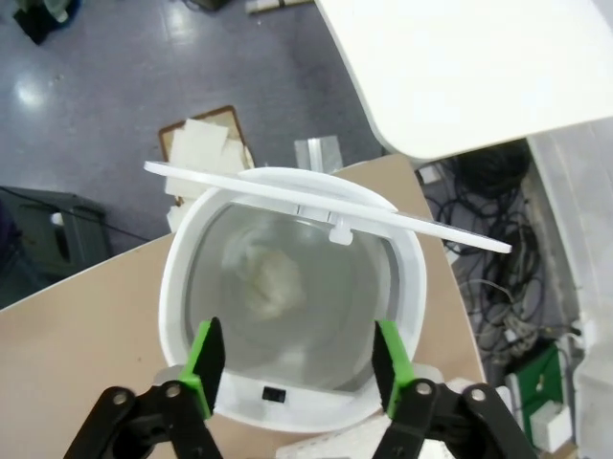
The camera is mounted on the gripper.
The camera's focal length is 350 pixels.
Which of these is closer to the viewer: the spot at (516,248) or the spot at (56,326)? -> The spot at (56,326)
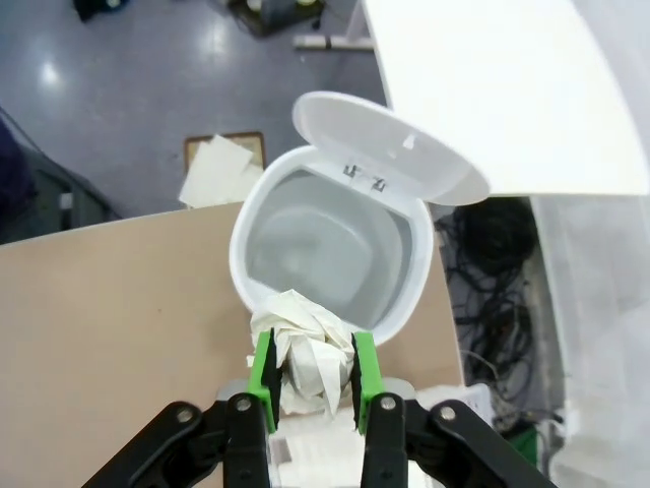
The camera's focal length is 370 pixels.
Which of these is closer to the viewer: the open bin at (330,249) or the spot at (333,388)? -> The spot at (333,388)
